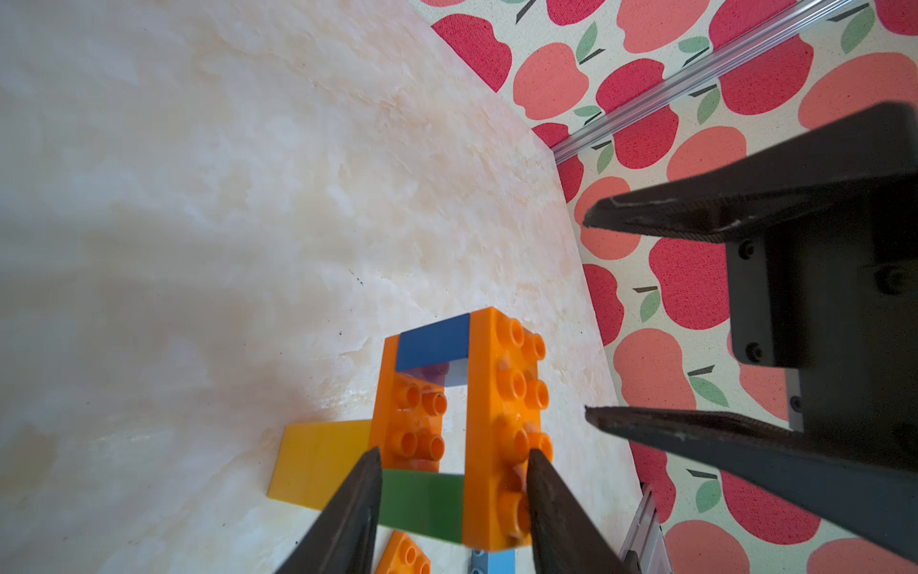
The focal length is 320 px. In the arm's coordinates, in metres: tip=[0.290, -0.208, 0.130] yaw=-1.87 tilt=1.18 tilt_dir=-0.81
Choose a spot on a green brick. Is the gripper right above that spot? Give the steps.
Green brick: pixel (422, 497)
Spot straight below the gripper: (412, 462)
Offset right in the image ≈ -0.008 m, after correcting for the viewing angle (in raw pixels, the point is right of the landing spot)
Offset up in the image ≈ -0.008 m
Image right, in the arm's axes = (cos(yaw), sin(yaw)) = (cos(-1.87), sin(-1.87)) = (-0.295, -0.956)
Image up, in the arm's axes = (-sin(yaw), cos(yaw)) = (0.956, -0.295)
Move = offset right × image right + offset up × image up = -0.008 × (-0.295, -0.956) + (-0.008) × (0.956, -0.295) = (-0.005, 0.010) m
Target = tip + move = (0.290, -0.208) + (-0.005, 0.010) = (0.285, -0.198) m
Length of the move = √((-0.005)² + 0.010²) = 0.011 m
Lined up (within 0.02 m)? 0.011 < 0.02, so yes
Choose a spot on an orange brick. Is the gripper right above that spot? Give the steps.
Orange brick: pixel (508, 393)
Spot straight below the gripper: (412, 462)
Offset right in the image ≈ -0.003 m
Offset up in the image ≈ 0.016 m
Image right, in the arm's axes = (cos(yaw), sin(yaw)) = (cos(-1.87), sin(-1.87)) = (-0.295, -0.956)
Image up, in the arm's axes = (-sin(yaw), cos(yaw)) = (0.956, -0.295)
Move = offset right × image right + offset up × image up = -0.003 × (-0.295, -0.956) + 0.016 × (0.956, -0.295) = (0.016, -0.002) m
Target = tip + move = (0.290, -0.208) + (0.016, -0.002) = (0.306, -0.210) m
Length of the move = √(0.016² + (-0.002)²) = 0.016 m
Lined up (within 0.02 m)? 0.016 < 0.02, so yes
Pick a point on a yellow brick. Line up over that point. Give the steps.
Yellow brick: pixel (320, 453)
Spot straight below the gripper: (412, 462)
Offset right in the image ≈ 0.002 m
Offset up in the image ≈ 0.003 m
Image right, in the arm's axes = (cos(yaw), sin(yaw)) = (cos(-1.87), sin(-1.87)) = (-0.295, -0.956)
Image up, in the arm's axes = (-sin(yaw), cos(yaw)) = (0.956, -0.295)
Move = offset right × image right + offset up × image up = 0.002 × (-0.295, -0.956) + 0.003 × (0.956, -0.295) = (0.002, -0.003) m
Target = tip + move = (0.290, -0.208) + (0.002, -0.003) = (0.292, -0.211) m
Length of the move = √(0.002² + (-0.003)²) = 0.004 m
Already lined up (within 0.02 m)? 0.004 < 0.02, so yes
